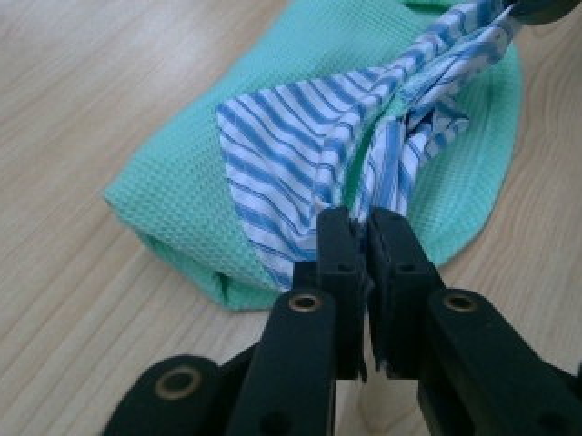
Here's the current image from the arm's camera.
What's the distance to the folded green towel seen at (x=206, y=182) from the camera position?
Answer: ~13.0 centimeters.
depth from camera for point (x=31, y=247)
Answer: ~17.1 centimeters.
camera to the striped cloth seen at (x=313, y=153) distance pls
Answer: ~15.5 centimeters.
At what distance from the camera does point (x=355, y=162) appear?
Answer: ~14.8 centimeters.
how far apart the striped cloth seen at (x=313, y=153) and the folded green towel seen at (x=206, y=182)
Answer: ~4.6 centimeters.
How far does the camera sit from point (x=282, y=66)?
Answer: ~17.2 centimeters.
